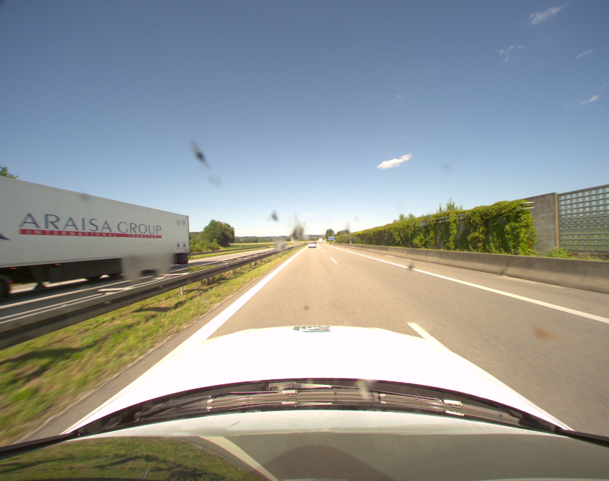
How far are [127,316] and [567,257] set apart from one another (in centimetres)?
1402

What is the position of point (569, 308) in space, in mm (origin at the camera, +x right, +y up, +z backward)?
(5681, -1494, -4965)

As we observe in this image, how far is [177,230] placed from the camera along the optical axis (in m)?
16.6

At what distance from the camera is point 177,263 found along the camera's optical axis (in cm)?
1670

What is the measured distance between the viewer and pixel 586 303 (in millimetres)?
5377

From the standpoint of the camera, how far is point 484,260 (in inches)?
428

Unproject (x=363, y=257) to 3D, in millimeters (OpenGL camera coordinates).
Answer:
(5096, -1678, -21172)

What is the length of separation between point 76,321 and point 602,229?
14.5 m

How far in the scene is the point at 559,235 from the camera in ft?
31.0

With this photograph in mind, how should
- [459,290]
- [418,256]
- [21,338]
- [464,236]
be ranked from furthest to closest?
[418,256] → [464,236] → [459,290] → [21,338]

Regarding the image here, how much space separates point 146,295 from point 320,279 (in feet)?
19.6

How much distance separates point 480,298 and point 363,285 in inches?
129

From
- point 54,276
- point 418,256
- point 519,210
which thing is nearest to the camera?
point 54,276

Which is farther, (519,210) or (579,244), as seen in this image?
(519,210)

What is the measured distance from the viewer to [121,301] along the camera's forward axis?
13.0ft

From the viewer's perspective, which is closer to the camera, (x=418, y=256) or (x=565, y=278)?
(x=565, y=278)

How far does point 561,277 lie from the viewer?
24.4ft

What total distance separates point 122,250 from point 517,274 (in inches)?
709

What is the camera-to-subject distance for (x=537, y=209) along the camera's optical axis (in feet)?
33.7

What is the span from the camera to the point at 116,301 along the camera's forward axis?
3867 millimetres

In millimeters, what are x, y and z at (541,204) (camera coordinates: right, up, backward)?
(10286, 1528, -10067)

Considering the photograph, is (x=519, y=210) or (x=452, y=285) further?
(x=519, y=210)

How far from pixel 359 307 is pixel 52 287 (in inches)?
441
